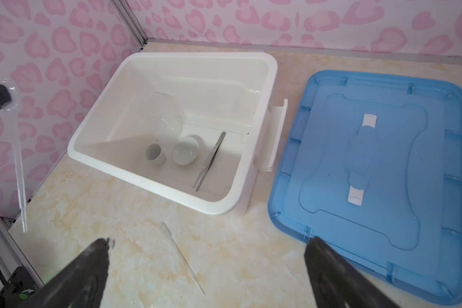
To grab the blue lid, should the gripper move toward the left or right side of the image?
Right.
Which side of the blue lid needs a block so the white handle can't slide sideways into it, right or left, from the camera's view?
Left.
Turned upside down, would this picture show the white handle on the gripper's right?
No.
